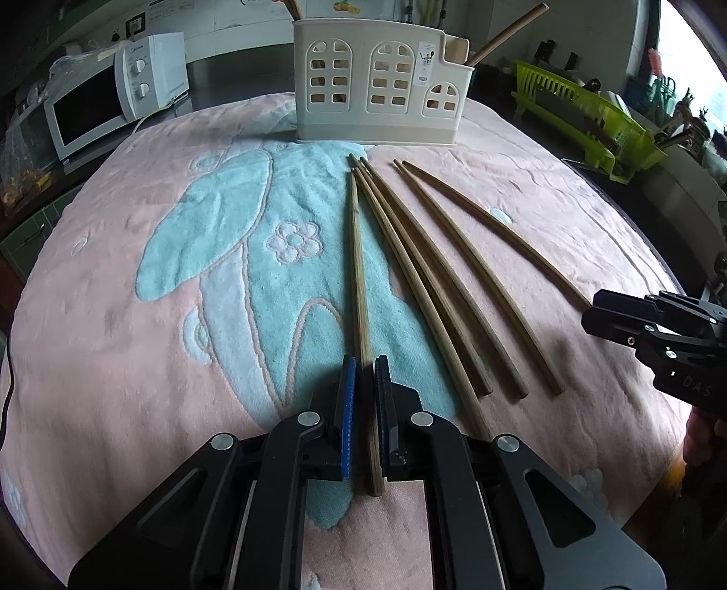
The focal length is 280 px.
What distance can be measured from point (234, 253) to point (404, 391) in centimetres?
13.8

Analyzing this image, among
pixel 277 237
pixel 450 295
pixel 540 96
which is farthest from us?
pixel 540 96

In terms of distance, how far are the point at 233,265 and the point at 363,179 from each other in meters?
0.128

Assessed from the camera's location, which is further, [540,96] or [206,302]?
[540,96]

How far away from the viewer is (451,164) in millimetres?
263

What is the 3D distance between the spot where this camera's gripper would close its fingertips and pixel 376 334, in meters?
0.019

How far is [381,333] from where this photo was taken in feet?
0.467

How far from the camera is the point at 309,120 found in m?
0.252

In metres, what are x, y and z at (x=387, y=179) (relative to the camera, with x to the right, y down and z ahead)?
(0.018, -0.100, 0.232)

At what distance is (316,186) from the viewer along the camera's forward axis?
216 millimetres

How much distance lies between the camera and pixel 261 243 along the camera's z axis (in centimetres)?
17.5

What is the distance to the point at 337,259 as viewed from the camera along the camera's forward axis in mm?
170

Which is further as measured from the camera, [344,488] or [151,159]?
[151,159]

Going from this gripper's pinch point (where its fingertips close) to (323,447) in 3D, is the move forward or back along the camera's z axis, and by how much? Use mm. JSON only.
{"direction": "back", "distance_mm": 62}

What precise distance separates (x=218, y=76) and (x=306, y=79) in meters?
0.866

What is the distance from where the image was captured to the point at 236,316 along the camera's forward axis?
0.460 ft

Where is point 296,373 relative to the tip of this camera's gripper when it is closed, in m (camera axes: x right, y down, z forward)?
(-0.033, 0.003, -0.004)

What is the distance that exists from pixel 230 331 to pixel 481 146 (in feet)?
1.174

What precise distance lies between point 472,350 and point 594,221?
0.271m

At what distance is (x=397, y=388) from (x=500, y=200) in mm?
217

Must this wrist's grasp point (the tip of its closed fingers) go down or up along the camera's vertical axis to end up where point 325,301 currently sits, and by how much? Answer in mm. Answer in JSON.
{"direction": "up", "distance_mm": 31}

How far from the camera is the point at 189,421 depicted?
4.01 inches

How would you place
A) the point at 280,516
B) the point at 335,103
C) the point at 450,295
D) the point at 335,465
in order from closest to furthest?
the point at 280,516 → the point at 335,465 → the point at 450,295 → the point at 335,103

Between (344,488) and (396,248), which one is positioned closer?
(344,488)

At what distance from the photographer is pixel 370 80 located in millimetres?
220

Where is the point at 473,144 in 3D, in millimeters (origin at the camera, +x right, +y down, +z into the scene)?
(141, -197, 312)

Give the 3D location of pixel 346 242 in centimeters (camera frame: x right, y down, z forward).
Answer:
(-1.3, -3.3, 18.0)
